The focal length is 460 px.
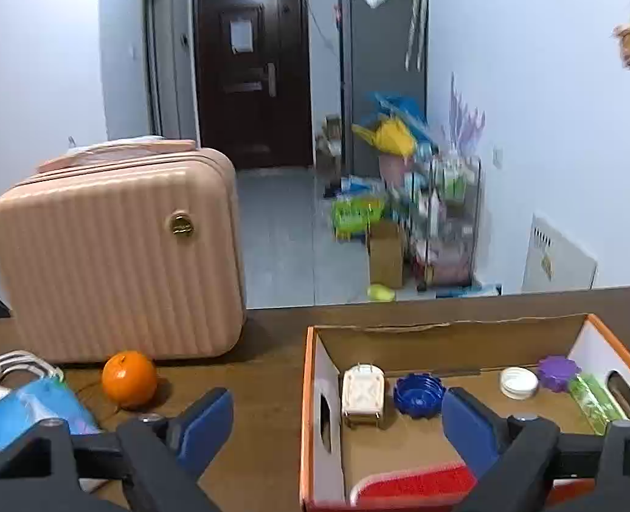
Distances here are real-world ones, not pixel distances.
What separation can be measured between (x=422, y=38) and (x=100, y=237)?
9.362 ft

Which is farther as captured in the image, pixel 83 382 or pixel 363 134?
pixel 363 134

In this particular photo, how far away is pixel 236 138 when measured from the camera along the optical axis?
4.682 meters

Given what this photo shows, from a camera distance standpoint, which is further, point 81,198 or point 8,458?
point 81,198

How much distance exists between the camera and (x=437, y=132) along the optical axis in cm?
267.8

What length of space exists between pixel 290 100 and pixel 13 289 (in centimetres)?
441.7

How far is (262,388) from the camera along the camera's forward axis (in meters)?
0.489

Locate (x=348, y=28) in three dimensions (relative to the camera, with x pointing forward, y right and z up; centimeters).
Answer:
(271.5, 20.4, 149.4)

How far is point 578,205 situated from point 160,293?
4.097 feet

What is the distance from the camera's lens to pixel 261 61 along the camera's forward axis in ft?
14.386

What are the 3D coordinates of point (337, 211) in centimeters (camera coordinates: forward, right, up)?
(287.8, 14.0, 28.4)

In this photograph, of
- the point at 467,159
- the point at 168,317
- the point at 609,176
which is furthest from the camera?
the point at 467,159

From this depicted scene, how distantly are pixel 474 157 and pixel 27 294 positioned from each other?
2028 millimetres

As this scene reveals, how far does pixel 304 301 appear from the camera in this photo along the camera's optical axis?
7.394ft

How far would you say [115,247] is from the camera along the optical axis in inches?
18.12

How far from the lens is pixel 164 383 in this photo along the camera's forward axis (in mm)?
502

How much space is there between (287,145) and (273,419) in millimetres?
4511

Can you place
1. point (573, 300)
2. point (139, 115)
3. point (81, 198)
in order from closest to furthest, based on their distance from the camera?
point (81, 198) < point (573, 300) < point (139, 115)

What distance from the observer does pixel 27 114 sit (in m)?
2.342

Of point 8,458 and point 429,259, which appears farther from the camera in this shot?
point 429,259

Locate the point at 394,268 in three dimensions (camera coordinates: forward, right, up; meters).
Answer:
(2.231, 0.392, -0.061)

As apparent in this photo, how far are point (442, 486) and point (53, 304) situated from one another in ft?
1.515

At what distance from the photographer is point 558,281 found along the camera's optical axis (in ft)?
4.374
